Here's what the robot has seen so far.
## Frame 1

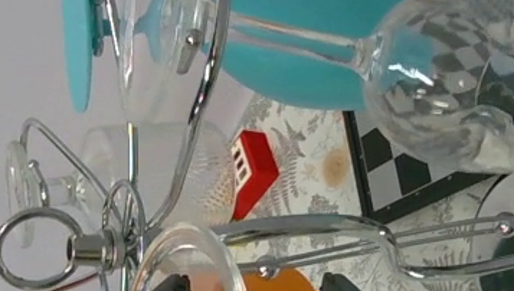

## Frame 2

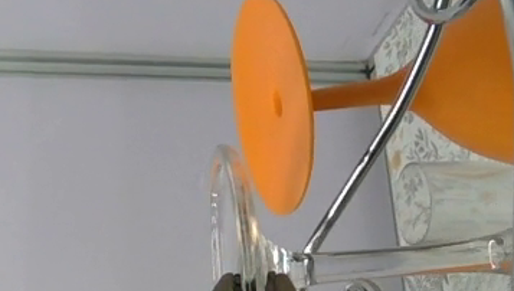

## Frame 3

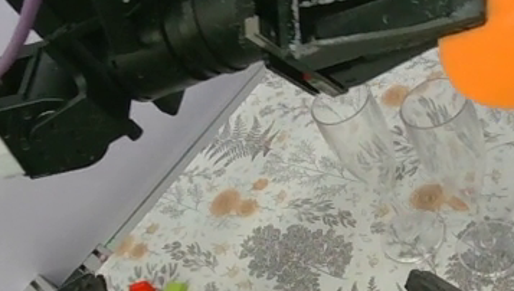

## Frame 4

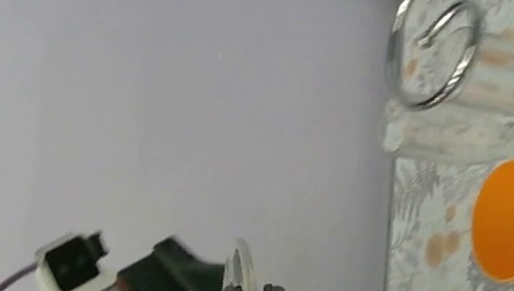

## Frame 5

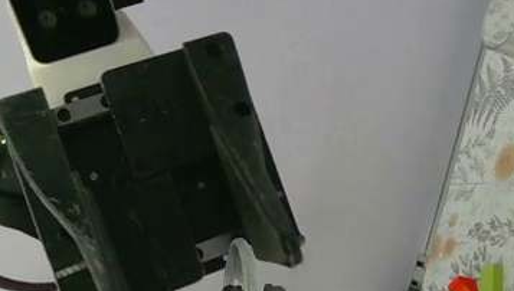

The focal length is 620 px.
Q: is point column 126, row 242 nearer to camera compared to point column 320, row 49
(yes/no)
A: yes
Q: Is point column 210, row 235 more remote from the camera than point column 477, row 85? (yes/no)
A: no
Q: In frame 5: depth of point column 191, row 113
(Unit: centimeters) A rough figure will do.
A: 27cm
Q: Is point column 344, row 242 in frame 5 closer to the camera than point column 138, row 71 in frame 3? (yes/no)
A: no
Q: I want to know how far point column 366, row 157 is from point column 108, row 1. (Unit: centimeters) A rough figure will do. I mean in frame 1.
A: 37cm
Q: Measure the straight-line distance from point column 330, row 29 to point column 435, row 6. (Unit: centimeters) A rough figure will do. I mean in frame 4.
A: 21cm
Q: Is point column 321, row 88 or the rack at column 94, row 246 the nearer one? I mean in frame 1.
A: the rack at column 94, row 246
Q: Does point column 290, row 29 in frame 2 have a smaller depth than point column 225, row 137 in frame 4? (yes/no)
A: yes
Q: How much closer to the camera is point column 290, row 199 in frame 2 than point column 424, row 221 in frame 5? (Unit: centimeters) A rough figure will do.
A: 77cm
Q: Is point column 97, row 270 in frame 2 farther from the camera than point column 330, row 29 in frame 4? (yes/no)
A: no
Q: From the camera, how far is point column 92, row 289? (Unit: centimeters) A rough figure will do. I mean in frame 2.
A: 89cm
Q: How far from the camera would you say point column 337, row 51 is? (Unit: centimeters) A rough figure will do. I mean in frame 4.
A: 108cm
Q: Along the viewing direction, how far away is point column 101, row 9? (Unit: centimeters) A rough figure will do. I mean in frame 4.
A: 98cm
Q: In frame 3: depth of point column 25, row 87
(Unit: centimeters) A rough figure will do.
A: 37cm
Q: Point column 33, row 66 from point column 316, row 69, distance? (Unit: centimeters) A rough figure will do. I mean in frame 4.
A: 45cm
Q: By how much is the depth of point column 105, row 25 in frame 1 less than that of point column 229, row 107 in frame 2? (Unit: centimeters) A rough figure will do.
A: 78cm
